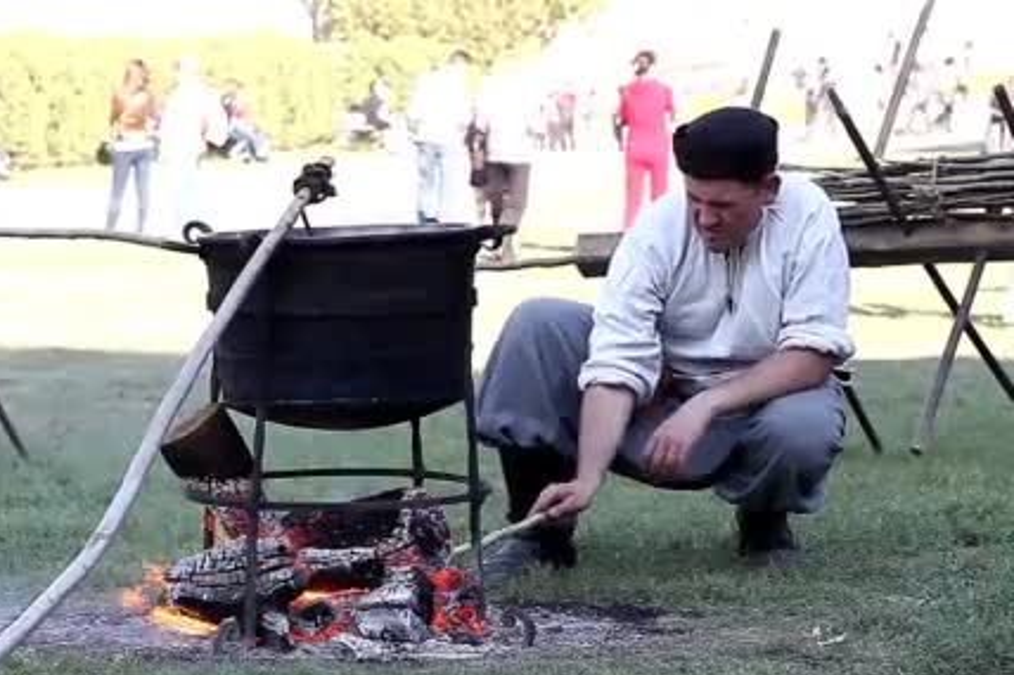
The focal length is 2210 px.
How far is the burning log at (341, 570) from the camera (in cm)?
522.3
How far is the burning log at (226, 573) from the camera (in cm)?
515.6
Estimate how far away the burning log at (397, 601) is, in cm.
495.3
